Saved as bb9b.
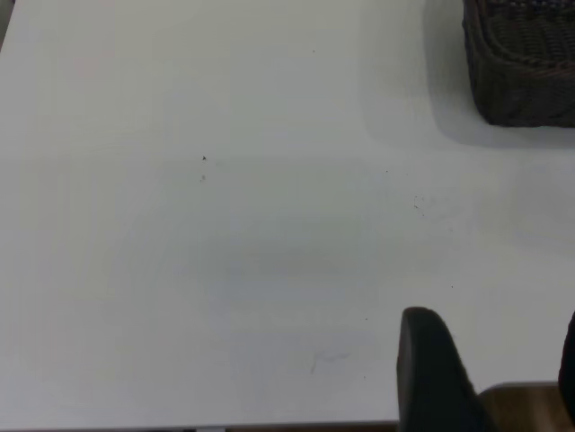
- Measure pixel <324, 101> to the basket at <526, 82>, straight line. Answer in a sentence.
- Taking depth into account, pixel <324, 101> and the basket at <526, 82> are 178 mm apart.
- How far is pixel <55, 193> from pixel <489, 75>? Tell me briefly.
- The Euclidean distance from pixel <55, 193> to pixel <489, 75> measures 375 mm.
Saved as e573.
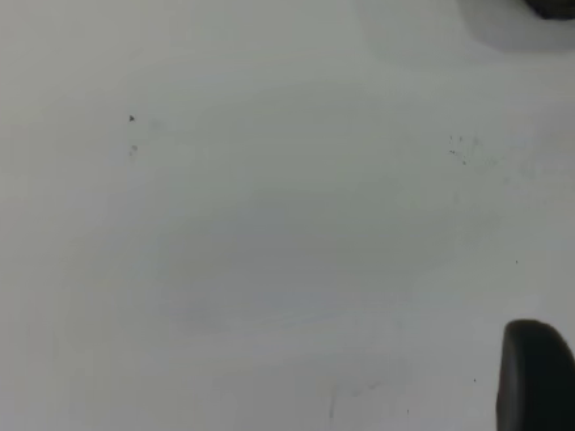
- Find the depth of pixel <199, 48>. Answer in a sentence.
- From the viewpoint of this photo, pixel <199, 48> is 505 mm away.
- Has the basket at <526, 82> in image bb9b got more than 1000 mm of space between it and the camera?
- nope
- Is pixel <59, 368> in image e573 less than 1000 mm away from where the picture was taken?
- yep
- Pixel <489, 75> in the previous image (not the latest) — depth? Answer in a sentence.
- Pixel <489, 75> in the previous image (not the latest) appears at a camera distance of 441 mm.
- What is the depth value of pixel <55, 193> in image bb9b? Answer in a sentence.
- The z-distance from the camera to pixel <55, 193> in image bb9b is 478 mm.
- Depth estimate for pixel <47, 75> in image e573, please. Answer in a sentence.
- The estimated depth of pixel <47, 75> in image e573 from the camera is 503 mm.
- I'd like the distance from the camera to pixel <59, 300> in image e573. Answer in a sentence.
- From where the picture was taken, pixel <59, 300> in image e573 is about 443 mm away.
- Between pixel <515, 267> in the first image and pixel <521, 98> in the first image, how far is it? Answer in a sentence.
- In the real scene, pixel <521, 98> in the first image and pixel <515, 267> in the first image are separated by 139 mm, point to point.
